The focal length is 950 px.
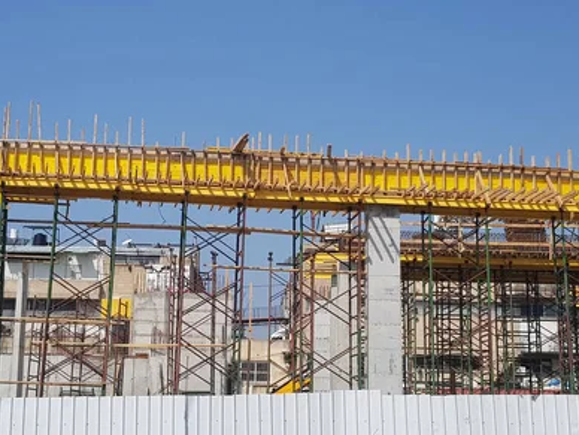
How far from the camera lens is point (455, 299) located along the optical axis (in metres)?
43.0

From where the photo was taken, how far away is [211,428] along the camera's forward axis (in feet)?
46.6

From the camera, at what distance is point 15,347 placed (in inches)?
1361

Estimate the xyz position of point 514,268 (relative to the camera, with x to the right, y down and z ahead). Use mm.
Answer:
(8262, 1870, 35291)

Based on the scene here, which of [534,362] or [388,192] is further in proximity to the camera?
[534,362]

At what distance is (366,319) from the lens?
25.2 metres

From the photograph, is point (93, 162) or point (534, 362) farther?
point (534, 362)

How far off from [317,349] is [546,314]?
22.7m

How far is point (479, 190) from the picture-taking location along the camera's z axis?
87.9 ft

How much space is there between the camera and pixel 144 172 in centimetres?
2470

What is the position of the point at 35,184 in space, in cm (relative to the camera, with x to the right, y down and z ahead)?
(-652, -84, 2396)

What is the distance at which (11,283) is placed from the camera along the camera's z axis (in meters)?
52.5

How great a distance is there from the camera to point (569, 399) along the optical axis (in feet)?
51.6

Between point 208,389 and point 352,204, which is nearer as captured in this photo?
point 352,204

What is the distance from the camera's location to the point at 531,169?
27.6 metres

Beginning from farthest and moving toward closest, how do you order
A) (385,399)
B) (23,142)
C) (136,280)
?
1. (136,280)
2. (23,142)
3. (385,399)

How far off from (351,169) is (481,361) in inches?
275

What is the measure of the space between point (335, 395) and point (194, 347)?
11.2 metres

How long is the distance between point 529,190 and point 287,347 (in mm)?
20084

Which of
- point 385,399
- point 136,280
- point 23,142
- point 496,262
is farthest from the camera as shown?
point 136,280

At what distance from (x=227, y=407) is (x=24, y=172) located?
12.0 meters

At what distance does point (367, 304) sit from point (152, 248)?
42.1 metres

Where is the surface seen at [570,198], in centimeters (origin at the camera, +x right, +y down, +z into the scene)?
(797, -55, 2725)
